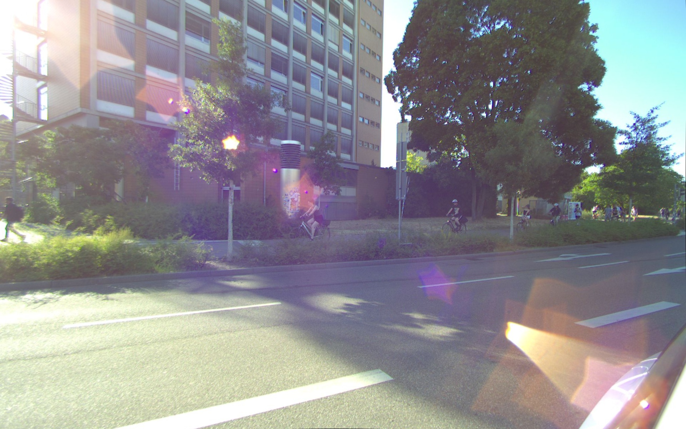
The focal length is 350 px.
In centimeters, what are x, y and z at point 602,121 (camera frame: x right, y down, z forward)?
(1829, -591, 2455)

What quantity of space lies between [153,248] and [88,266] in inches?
53.1

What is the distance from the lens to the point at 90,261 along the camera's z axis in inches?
300

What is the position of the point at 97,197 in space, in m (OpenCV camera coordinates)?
(-15.29, -0.81, 22.51)

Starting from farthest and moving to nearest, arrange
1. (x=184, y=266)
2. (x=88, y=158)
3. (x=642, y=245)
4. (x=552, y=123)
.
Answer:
(x=552, y=123) → (x=88, y=158) → (x=642, y=245) → (x=184, y=266)

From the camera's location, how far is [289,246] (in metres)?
9.81

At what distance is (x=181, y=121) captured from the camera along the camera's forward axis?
8451 millimetres

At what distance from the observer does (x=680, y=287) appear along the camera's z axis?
708 cm

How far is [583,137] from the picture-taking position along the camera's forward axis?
78.1 feet

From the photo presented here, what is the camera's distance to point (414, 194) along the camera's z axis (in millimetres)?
34124

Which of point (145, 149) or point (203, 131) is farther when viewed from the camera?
point (145, 149)

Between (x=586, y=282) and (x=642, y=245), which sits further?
(x=642, y=245)

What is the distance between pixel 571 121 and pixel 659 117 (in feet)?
17.0

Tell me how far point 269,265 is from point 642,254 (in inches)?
516

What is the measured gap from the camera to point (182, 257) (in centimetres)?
862

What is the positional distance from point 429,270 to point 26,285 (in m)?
8.74

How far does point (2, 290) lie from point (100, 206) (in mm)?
14168

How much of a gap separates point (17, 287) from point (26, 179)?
36873mm

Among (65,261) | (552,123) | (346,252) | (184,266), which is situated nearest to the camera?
(65,261)

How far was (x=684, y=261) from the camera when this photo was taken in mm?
11037

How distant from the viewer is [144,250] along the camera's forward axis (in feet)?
26.9

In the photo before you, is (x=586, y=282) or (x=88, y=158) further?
(x=88, y=158)

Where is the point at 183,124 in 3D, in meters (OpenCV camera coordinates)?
(-3.78, -2.01, 8.66)
